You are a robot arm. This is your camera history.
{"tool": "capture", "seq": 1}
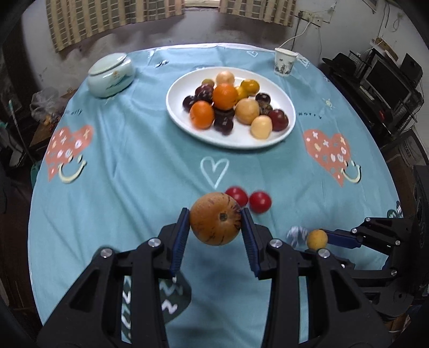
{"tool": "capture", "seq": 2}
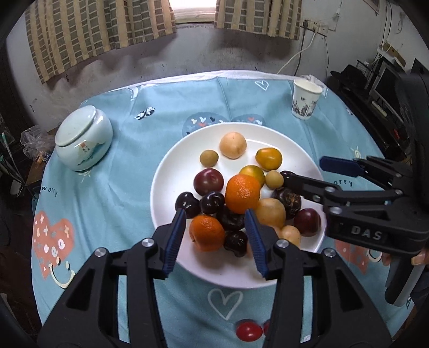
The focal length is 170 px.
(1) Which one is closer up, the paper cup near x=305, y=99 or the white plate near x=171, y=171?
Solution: white plate
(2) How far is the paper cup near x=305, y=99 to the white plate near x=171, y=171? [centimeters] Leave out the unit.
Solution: 31.6
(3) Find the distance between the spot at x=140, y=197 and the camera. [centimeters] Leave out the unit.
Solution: 23.2
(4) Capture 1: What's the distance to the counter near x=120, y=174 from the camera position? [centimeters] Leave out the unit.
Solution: 22.9
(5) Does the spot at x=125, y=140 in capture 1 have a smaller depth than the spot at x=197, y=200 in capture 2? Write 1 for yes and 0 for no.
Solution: 0
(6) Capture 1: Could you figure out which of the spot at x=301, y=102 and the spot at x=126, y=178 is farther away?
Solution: spot at x=301, y=102
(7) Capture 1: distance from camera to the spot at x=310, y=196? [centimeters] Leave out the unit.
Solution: 23.9
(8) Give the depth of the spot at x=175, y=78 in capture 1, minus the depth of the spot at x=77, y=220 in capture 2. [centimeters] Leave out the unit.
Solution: 16.7
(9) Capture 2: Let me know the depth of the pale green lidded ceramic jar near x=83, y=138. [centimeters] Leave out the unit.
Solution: 21.5
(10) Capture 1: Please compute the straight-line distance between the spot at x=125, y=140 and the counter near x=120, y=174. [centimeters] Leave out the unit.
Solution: 6.8
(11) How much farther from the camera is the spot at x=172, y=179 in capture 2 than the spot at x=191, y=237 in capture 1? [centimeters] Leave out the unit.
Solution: 3.7
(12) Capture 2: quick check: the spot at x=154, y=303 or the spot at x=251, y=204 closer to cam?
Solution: spot at x=154, y=303
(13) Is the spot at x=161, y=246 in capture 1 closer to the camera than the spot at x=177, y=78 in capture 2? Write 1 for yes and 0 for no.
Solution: 1
